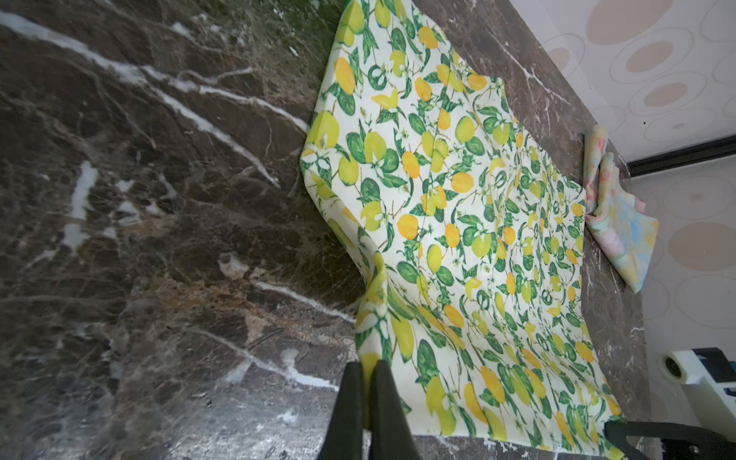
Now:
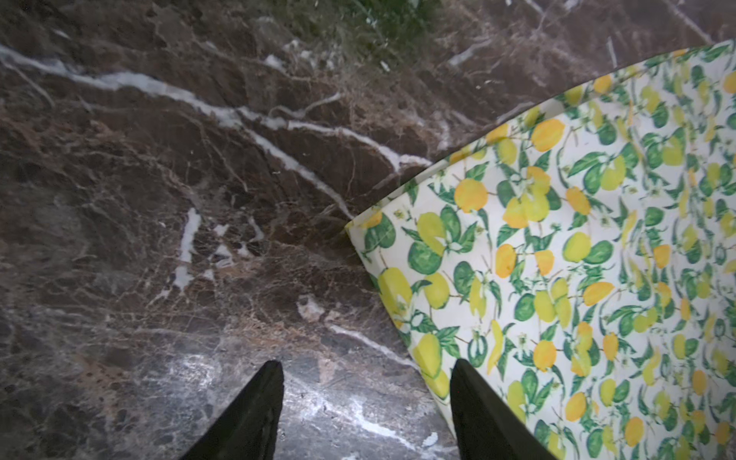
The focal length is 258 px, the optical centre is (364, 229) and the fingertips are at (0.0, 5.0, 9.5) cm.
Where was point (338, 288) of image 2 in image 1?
[262, 246]
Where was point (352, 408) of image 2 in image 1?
[285, 363]
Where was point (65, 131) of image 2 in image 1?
out of view
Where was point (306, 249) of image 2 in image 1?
[226, 207]
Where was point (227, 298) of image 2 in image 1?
[135, 257]
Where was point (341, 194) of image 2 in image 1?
[259, 157]
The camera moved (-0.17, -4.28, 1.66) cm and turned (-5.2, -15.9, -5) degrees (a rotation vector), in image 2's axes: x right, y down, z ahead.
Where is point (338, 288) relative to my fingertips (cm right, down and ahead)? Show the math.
Match in image 1: (262, 246)
Lens distortion: small
With the camera's turn undone = (262, 246) rotated by (5.2, 15.9, 5) degrees = (338, 217)
Shift in y = 217 − 288 = -71 px
Pixels from centre = 217 − 229 = -12 px
Depth = (focal length × move down − pixels from centre × move ahead) ÷ shift = (258 × (-4.28) − (-12) × 1.66) ÷ (-71) = (-1104.24 − (-19.92)) ÷ (-71) = -1084.32 ÷ (-71) = 15.3 cm
Right of the camera ≈ -1.6 cm
Down from the camera ≈ 3.3 cm
Offset = (right, down, depth) − fingertips = (-1.6, 3.3, 15.3) − (0.0, 5.0, 9.5) = (-1.6, -1.7, 5.8) cm
If I closed now, would that point be between the fingertips? no
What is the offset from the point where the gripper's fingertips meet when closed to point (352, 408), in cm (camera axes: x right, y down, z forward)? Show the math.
Match in image 1: (285, 363)
Lens distortion: small
With the camera's turn undone = (285, 363) rotated by (5.2, 15.9, 5) degrees = (351, 325)
Shift in y = 325 − 408 = -83 px
Pixels from centre = 325 − 229 = 96 px
Depth = (focal length × move down − pixels from centre × move ahead) ÷ shift = (258 × (-4.28) − 96 × 1.66) ÷ (-83) = (-1104.24 − 159.36) ÷ (-83) = -1263.6 ÷ (-83) = 15.2 cm
Right of the camera ≈ -0.7 cm
Down from the camera ≈ 9.9 cm
Offset = (right, down, depth) − fingertips = (-0.7, 9.9, 15.2) − (0.0, 5.0, 9.5) = (-0.7, 4.9, 5.7) cm
If I closed now, would that point be between the fingertips? no
